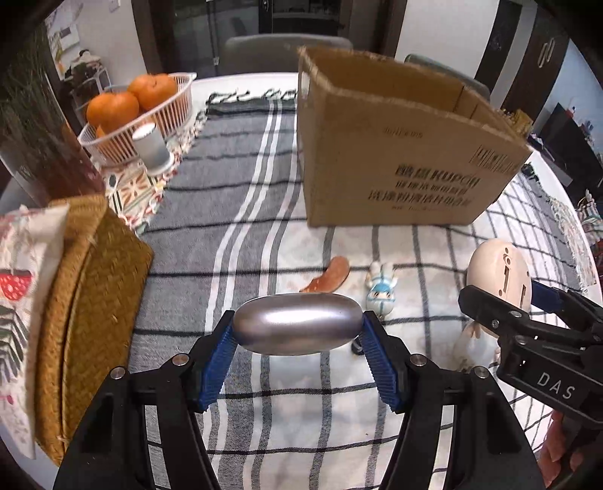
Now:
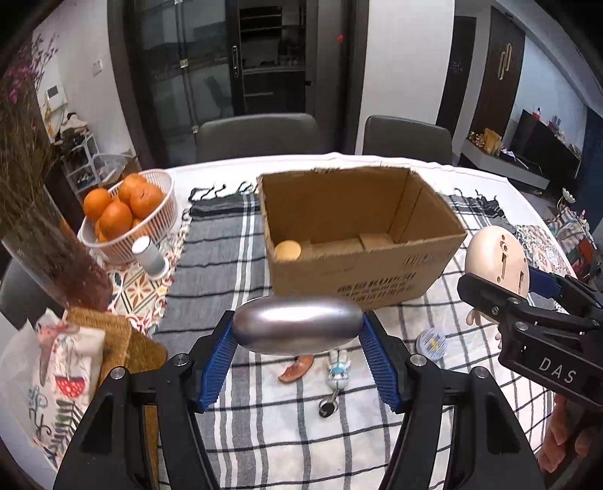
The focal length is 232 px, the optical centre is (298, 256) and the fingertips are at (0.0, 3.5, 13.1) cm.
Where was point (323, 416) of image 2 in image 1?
[357, 353]
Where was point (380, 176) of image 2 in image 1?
[434, 83]
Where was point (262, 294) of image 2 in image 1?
[285, 189]
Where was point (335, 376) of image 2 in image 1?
[379, 295]
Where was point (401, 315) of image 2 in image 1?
[450, 240]
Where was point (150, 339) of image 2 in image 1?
[133, 234]
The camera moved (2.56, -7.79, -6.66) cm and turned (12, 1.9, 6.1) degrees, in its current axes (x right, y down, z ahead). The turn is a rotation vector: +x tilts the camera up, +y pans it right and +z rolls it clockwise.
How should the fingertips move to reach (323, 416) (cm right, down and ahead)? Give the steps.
Match in image 1: (357, 353)
Lens distortion: large, but it mostly cancels out here
With the camera's turn undone = (357, 353) rotated by (-12, -1.9, -6.1) degrees = (369, 408)
Parallax in x = 369 − 323 = 46 px
Pixels from centre = 369 − 298 = 71 px
Depth = (focal length × move right − pixels from centre × move ahead) / parallax = (232 × 2.56 − 71 × (-6.66)) / 46 = (593.92 − (-472.86)) / 46 = 1066.78 / 46 = 23.2 cm
Right of the camera ≈ 3.0 cm
Down from the camera ≈ 19.4 cm
From the fingertips = (right, down, depth) − fingertips = (3.0, 19.4, 23.2) − (0.0, 3.5, 13.1) = (3.0, 15.9, 10.1) cm
If I closed now, would that point be between the fingertips? no
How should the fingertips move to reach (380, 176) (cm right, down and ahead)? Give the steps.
Match in image 1: (434, 83)
Lens distortion: too large to triangulate
Depth ≈ 31.5 cm
Right of the camera ≈ 12.1 cm
Down from the camera ≈ -11.8 cm
From the fingertips = (right, down, depth) − fingertips = (12.1, -11.8, 31.5) − (0.0, 3.5, 13.1) = (12.1, -15.3, 18.4) cm
If I closed now, would that point be between the fingertips? no
